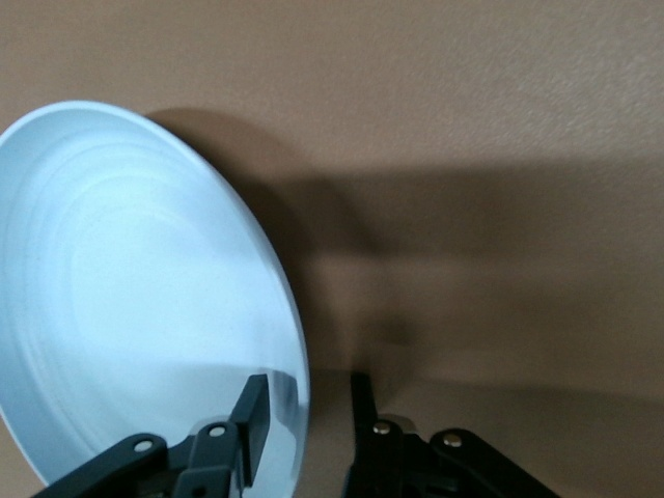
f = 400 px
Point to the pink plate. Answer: I can't spot any pink plate.
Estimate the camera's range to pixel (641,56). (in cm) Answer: 10.7 cm
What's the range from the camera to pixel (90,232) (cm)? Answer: 19.6 cm
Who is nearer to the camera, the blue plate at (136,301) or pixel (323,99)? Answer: pixel (323,99)
